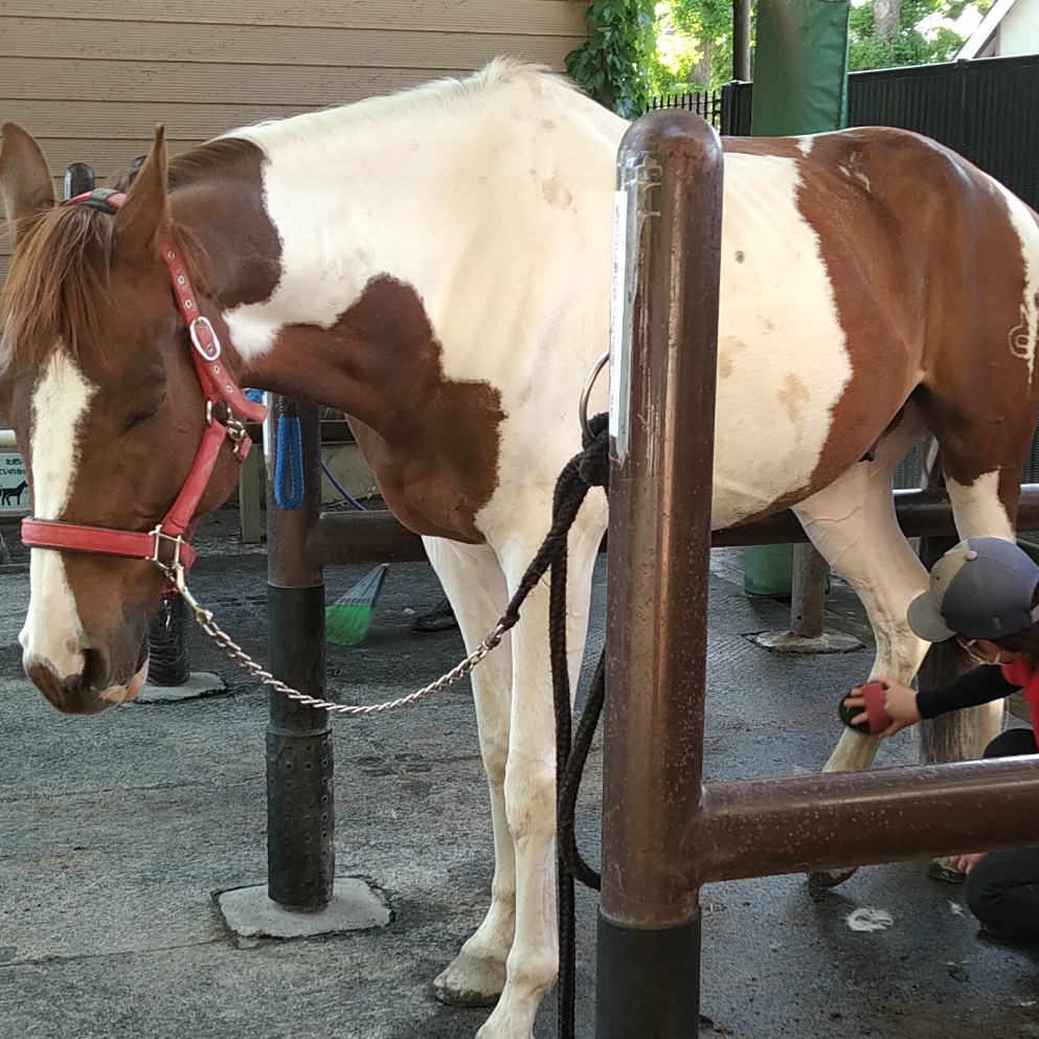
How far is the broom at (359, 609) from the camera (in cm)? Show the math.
Endpoints: (376, 565), (351, 646)
Real span ≈ 33.6 cm
Apparent span = sqrt((376 - 351)^2 + (646 - 565)^2) = 85 px
Focal length ≈ 1510 px
Distance from the camera = focal length * real span / apparent span = 1510 * 33.6 / 85 = 596.9 cm
